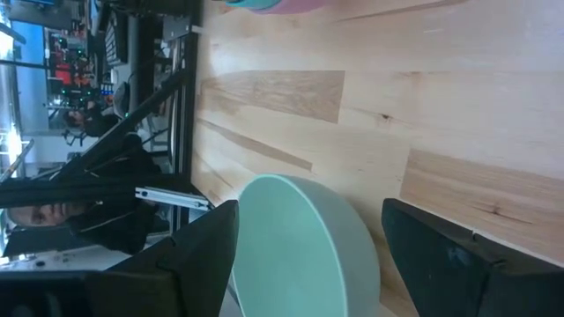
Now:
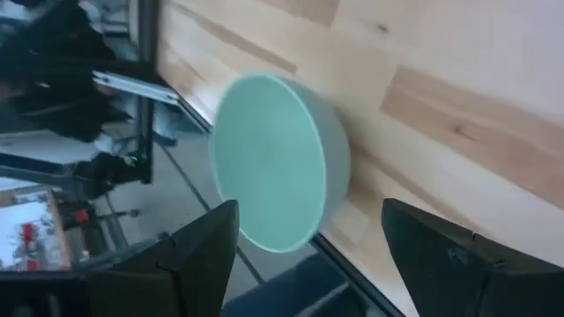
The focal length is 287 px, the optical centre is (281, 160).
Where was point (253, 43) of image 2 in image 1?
[270, 146]
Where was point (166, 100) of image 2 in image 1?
[197, 208]
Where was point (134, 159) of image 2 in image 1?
hidden
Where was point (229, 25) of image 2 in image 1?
[249, 134]
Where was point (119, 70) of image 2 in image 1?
[157, 184]
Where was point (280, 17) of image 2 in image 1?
[292, 120]
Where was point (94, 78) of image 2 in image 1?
[136, 194]
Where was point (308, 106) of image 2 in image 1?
[317, 202]
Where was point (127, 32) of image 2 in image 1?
[168, 149]
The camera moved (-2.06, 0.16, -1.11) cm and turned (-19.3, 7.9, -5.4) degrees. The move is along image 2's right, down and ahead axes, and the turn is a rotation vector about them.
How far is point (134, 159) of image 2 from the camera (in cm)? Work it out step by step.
In image 1: hidden, so can't triangulate
Depth by eye: about 63.5 cm
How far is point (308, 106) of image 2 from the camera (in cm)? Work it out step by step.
In image 1: (317, 202)
Lens distortion: small
Corrected for the turn = (317, 202) rotated by (19.3, -7.9, 5.4) degrees = (278, 106)
Disparity in x = 278 - 308 = -30 px
Pixels from centre = 278 - 281 = -3 px
Depth = (focal length * move right - pixels from centre * move ahead) / disparity = (287 * (-2.06) - (-3) * (-1.11)) / (-30) = (-591.22 - 3.33) / (-30) = -594.55 / (-30) = 19.8 cm
